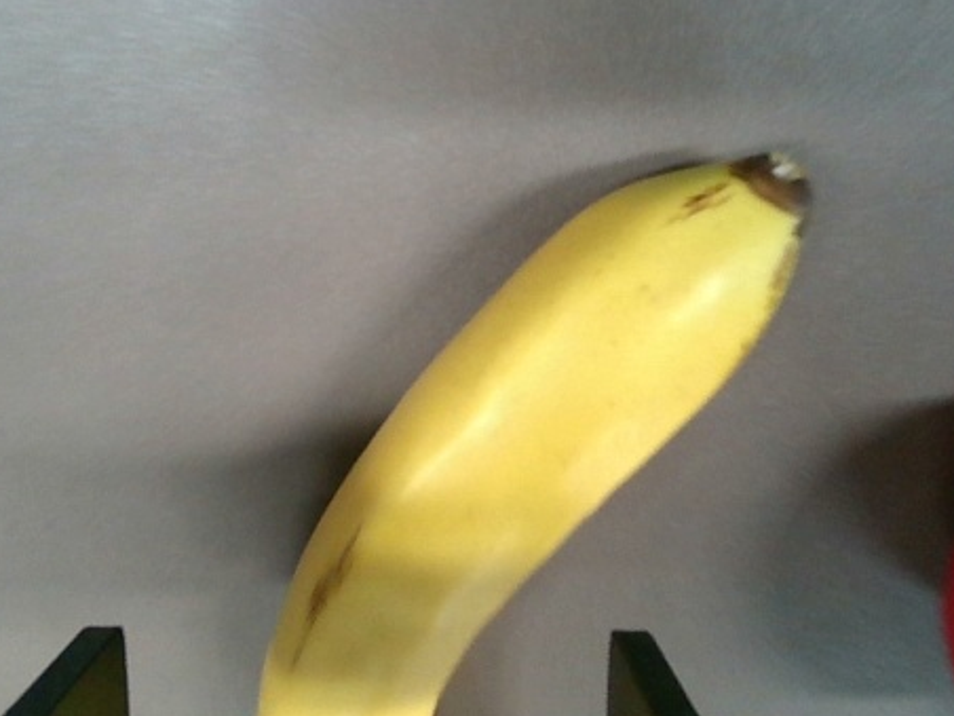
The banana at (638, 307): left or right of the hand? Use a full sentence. Horizontally, the banana at (638, 307) is offset from the gripper to the right.
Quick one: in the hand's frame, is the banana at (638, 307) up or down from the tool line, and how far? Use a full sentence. In the gripper's frame, the banana at (638, 307) sits relative to its pointing line, up or down, at 0.074 meters up.
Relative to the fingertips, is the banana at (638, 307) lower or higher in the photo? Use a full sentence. In the photo, the banana at (638, 307) appears higher than the fingertips.
